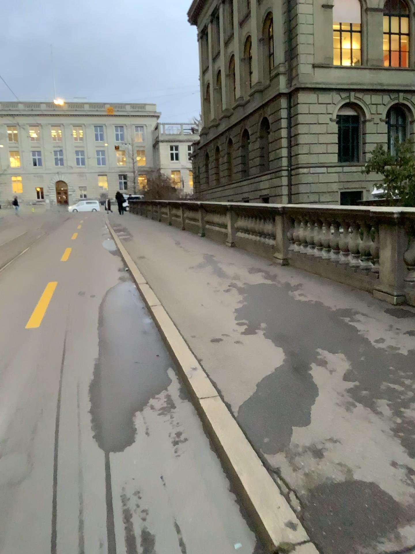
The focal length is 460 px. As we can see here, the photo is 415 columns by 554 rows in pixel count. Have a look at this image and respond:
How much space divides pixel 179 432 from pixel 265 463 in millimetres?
706

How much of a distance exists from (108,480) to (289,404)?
1232mm

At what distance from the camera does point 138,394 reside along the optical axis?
350 cm

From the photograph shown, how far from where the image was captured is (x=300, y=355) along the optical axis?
388 cm

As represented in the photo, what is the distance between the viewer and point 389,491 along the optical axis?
212cm

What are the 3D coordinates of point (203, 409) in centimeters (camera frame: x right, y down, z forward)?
(-2, 93, 311)

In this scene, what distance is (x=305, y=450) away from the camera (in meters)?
2.48

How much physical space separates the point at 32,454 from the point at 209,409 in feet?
3.68

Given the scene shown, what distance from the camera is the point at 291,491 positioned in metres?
2.16

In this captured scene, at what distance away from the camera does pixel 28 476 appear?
251 centimetres

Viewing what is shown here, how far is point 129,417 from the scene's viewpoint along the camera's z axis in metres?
3.12

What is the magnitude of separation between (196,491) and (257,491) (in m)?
0.32

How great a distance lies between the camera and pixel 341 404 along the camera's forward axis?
296 cm

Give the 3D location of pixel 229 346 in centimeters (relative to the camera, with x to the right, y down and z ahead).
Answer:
(21, 69, 421)

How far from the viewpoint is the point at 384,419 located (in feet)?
8.97

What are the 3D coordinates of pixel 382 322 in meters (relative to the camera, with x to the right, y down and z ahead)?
(1.76, 0.51, 4.60)
